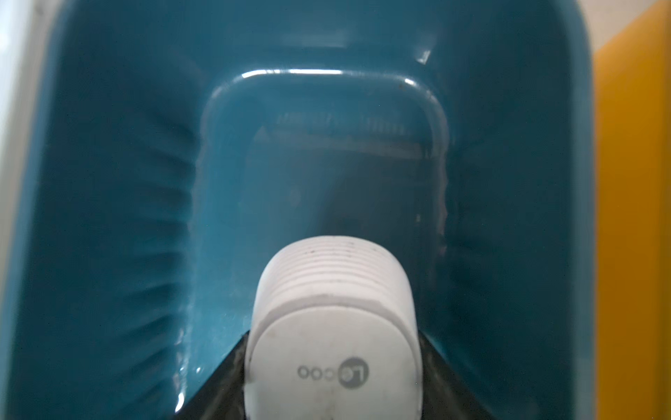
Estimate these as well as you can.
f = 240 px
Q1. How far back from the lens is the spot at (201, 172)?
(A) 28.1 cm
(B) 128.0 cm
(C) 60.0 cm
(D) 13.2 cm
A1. D

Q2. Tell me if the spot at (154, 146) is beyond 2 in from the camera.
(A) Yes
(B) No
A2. A

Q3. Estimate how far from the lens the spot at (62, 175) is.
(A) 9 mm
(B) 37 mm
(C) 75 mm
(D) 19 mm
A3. C

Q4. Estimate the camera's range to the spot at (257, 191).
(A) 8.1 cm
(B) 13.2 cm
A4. B

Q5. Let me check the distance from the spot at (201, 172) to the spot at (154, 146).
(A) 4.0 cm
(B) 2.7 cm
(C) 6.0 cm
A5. B

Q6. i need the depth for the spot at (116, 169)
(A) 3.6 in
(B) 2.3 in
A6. A

